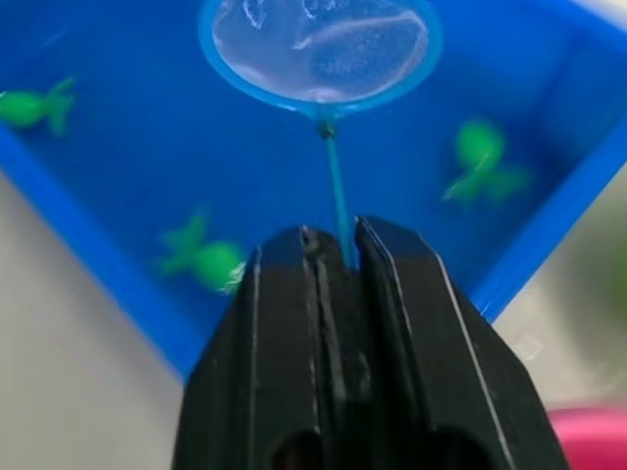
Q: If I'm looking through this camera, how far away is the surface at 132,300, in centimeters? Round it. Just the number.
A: 18
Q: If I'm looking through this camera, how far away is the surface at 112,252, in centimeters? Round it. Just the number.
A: 18
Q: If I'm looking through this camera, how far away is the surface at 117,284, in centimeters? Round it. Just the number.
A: 18
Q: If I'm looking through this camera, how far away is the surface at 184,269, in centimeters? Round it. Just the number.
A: 23
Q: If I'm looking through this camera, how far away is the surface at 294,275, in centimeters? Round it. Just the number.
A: 7
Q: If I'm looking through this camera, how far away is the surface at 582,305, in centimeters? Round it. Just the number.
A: 24
